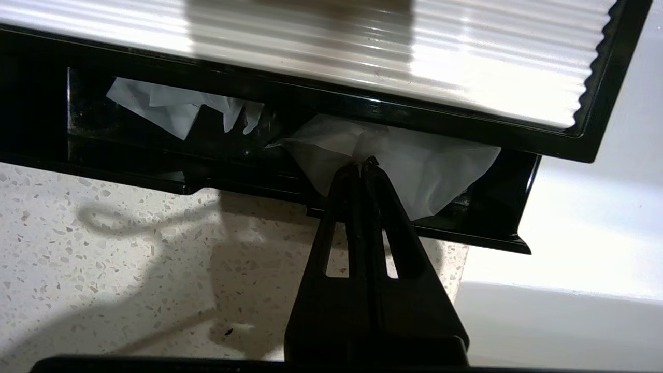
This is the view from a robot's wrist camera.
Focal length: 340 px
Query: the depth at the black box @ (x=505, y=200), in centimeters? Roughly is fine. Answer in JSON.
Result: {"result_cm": 13}
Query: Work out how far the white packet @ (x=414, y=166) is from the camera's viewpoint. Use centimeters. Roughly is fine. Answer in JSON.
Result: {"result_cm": 13}
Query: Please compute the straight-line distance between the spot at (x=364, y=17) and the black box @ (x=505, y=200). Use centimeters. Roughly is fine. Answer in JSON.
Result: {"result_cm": 9}
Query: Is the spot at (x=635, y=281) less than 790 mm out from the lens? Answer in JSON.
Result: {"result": true}
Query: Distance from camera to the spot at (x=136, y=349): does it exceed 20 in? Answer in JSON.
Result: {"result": false}
